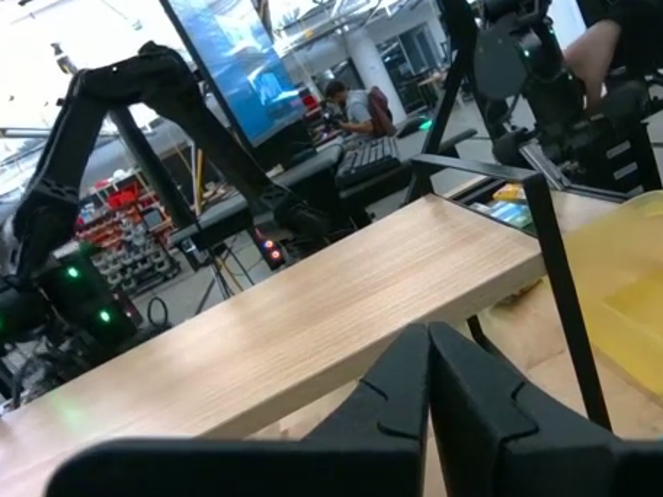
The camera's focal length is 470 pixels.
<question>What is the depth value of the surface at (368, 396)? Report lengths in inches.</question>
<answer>About 2.7 inches.</answer>
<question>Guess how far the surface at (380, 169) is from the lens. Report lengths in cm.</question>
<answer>About 107.4 centimeters.</answer>
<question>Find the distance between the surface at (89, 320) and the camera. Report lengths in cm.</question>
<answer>About 55.8 centimeters.</answer>
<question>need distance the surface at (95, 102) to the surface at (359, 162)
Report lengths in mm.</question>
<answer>About 655 millimeters.</answer>
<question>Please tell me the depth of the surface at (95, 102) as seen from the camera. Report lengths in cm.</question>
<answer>About 59.9 centimeters.</answer>
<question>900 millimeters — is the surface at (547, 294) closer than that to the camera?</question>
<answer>Yes.</answer>
